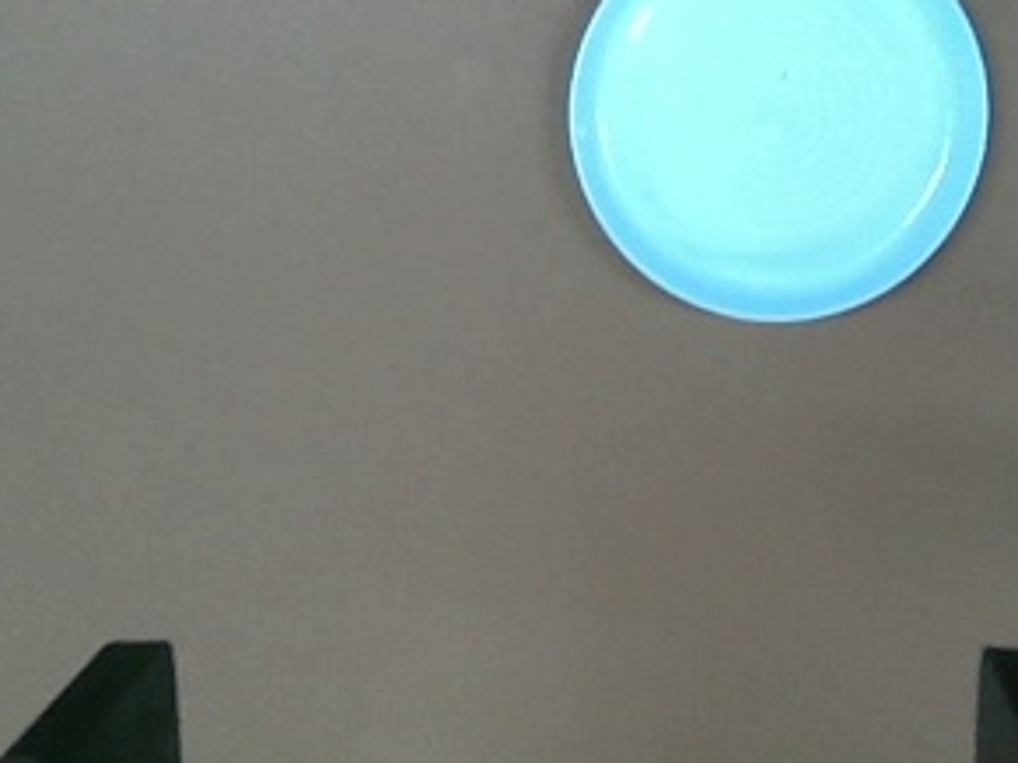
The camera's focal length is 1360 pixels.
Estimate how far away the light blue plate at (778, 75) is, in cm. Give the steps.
Real span ≈ 18.6 cm
Edge pixels: (571, 112), (988, 112)
Span in pixels = 988 - 571 = 417 px
Depth = focal length × real span / span in pixels = 1360 × 18.6 / 417 = 60.7 cm
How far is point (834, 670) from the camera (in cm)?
65.1
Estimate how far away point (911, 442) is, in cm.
63.7
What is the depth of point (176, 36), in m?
0.634
